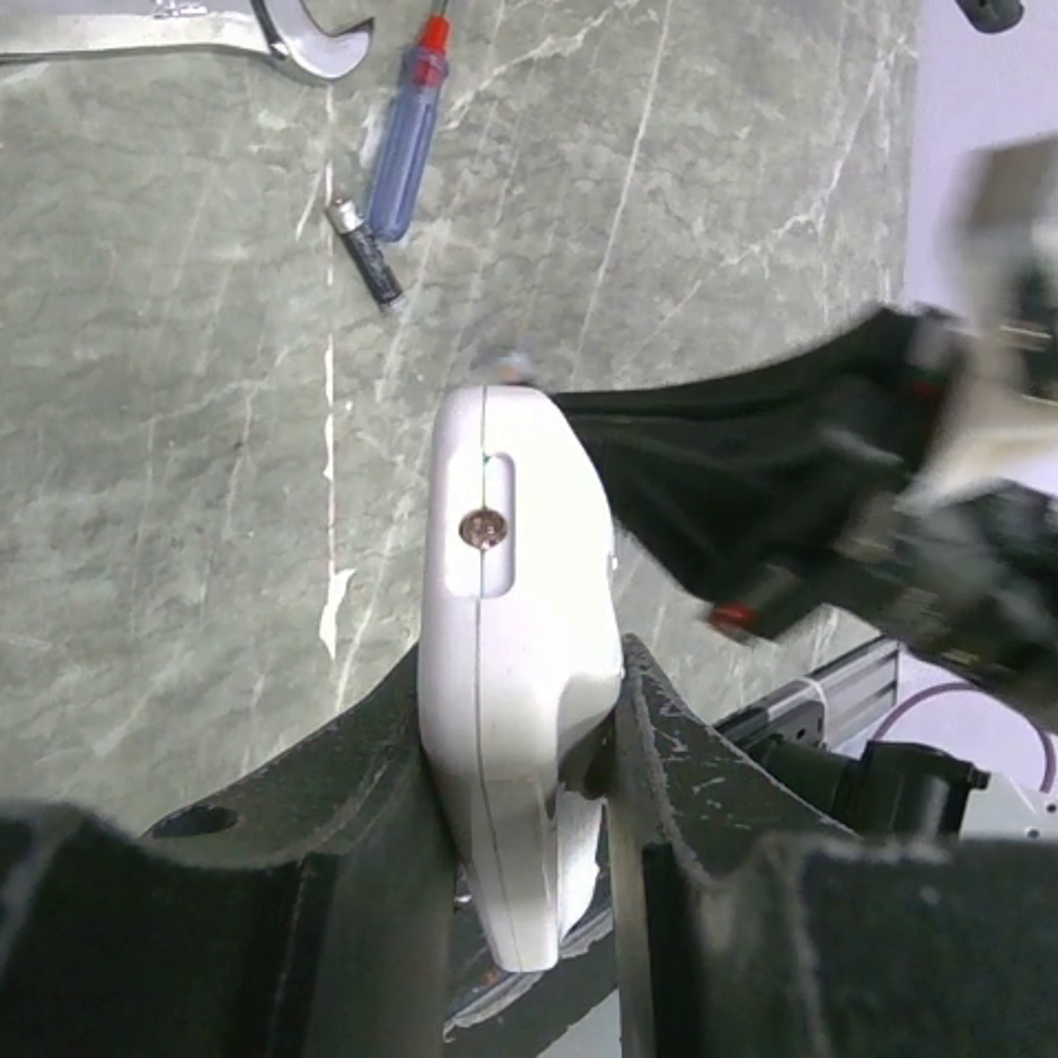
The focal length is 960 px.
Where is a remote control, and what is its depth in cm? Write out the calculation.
Position in the image: (516, 640)
Edge pixels: (417, 678), (620, 678)
Apparent span = 620 - 417 = 203 px
Physical span: about 2.2 cm
Depth = focal length * physical span / apparent span = 960 * 2.2 / 203 = 10.4 cm
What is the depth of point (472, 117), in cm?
37.4
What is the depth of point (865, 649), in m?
0.817
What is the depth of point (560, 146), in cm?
42.0
